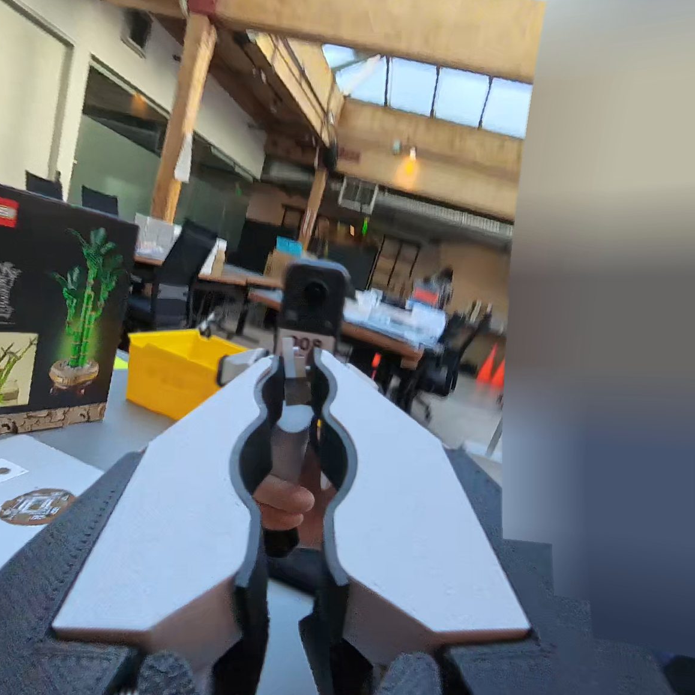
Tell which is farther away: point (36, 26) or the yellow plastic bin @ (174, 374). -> I think point (36, 26).
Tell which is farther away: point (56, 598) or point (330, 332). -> I think point (330, 332).
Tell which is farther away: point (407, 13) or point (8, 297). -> I think point (407, 13).
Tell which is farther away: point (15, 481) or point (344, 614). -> I think point (15, 481).
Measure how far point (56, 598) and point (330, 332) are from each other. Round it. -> About 28 cm.
